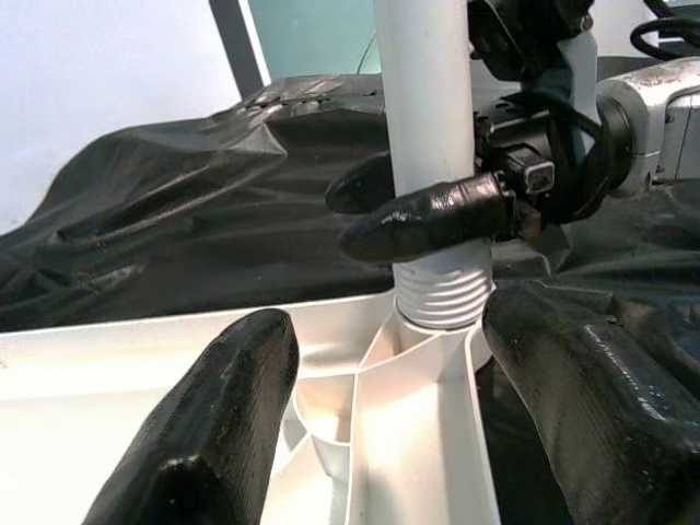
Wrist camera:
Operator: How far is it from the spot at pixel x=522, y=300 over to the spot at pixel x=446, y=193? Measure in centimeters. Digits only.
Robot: 10.7
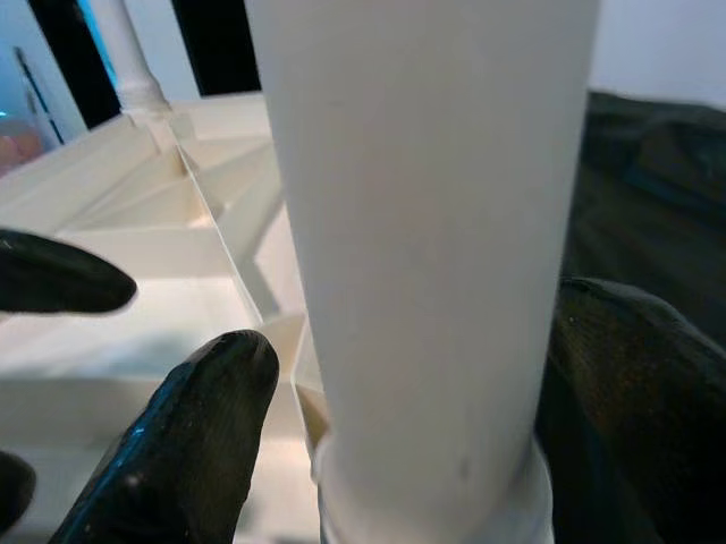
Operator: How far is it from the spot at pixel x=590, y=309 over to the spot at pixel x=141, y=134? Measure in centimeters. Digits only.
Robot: 37.1
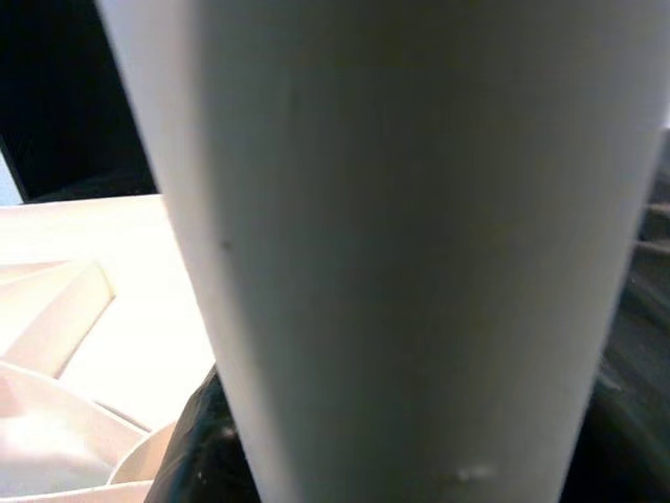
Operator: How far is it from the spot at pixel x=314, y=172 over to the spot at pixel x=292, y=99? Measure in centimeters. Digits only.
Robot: 0.7
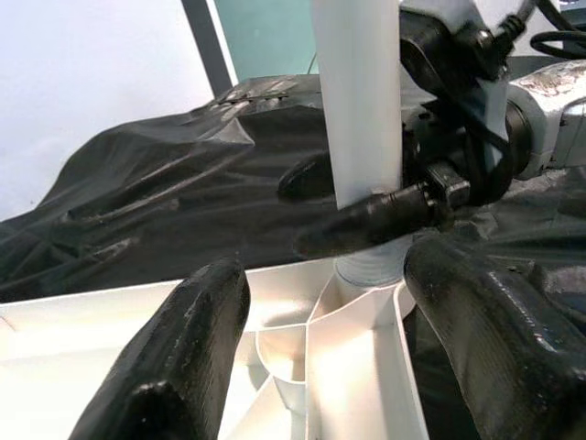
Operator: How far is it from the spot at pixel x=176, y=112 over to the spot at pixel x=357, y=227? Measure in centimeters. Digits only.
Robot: 61.2
